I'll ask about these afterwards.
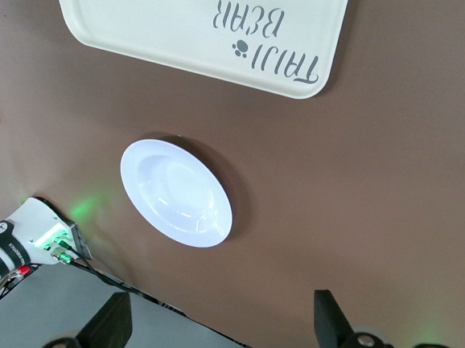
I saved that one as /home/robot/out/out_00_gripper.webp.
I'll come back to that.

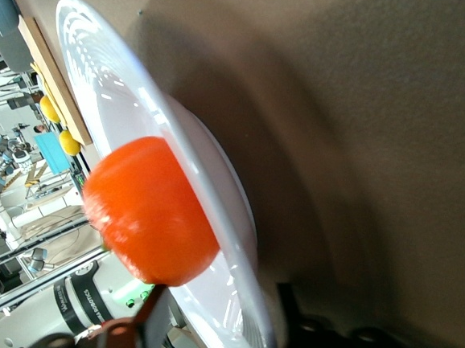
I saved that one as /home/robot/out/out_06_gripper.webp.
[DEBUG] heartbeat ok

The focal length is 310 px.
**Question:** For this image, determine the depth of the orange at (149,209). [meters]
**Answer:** 0.130 m

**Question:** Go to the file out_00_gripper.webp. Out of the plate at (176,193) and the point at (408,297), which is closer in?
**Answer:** the point at (408,297)

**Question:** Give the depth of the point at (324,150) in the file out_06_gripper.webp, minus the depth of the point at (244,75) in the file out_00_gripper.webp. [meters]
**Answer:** -0.289 m

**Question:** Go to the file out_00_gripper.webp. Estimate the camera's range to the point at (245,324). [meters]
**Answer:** 0.724 m

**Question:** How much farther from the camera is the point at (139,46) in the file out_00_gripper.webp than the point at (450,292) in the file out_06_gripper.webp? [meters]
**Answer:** 0.357 m

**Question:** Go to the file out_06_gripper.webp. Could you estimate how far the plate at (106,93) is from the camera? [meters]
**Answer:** 0.188 m

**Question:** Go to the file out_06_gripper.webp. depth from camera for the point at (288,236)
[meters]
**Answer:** 0.127 m

